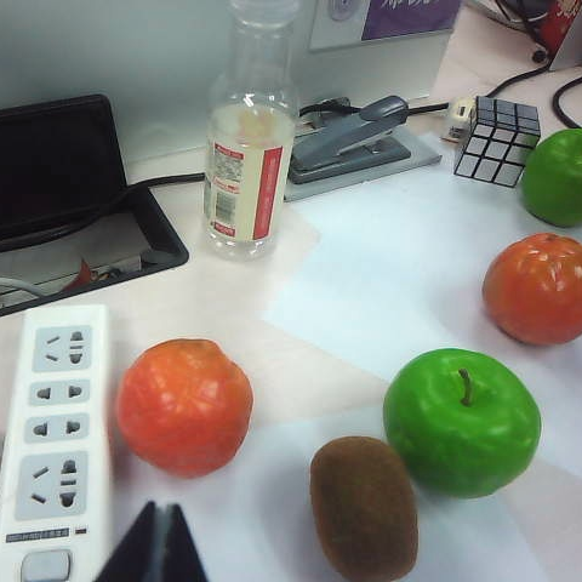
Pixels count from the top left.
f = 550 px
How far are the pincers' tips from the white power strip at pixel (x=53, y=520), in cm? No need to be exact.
About 20 cm.
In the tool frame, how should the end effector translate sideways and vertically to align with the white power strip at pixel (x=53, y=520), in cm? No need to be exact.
It's 7 cm left and 15 cm down.
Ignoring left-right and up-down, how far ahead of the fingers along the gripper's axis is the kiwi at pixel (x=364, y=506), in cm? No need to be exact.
Looks like 12 cm.
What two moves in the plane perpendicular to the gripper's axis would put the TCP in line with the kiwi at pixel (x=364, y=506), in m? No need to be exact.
Shift 0.08 m right and 0.14 m down.
